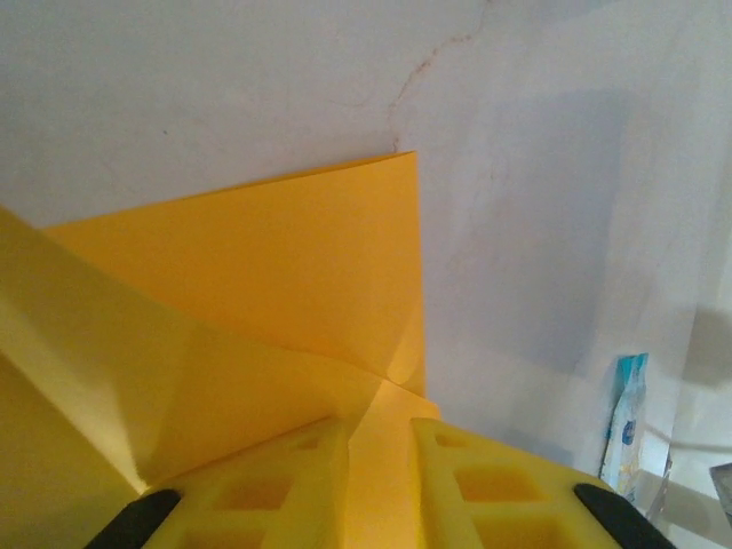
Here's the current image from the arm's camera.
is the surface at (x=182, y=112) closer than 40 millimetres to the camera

No

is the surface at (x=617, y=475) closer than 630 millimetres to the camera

Yes

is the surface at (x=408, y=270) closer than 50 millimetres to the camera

No

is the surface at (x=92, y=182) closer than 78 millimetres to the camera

Yes

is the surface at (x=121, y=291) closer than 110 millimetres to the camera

Yes

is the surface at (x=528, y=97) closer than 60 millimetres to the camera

No

